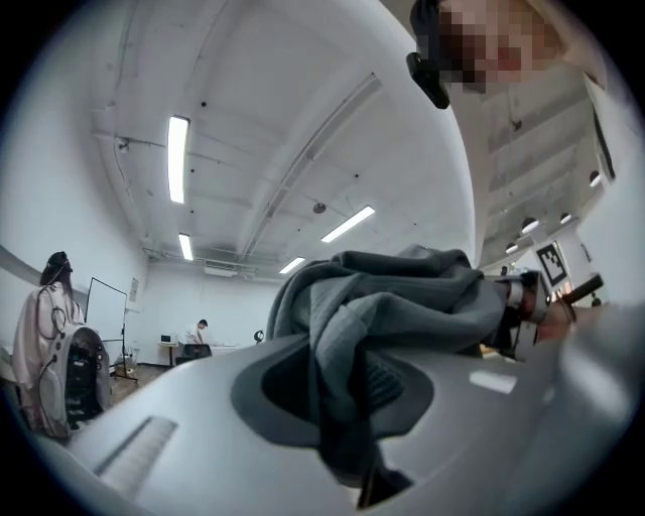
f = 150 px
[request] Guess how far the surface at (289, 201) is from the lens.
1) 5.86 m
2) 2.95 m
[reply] 2)
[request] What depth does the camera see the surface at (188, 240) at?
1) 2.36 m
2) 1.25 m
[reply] 1)
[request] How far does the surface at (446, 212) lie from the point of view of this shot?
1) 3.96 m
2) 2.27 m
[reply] 1)
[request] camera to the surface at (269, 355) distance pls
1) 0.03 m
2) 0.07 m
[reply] 2)
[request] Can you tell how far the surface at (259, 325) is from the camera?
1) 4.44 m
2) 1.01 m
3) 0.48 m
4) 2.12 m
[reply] 1)
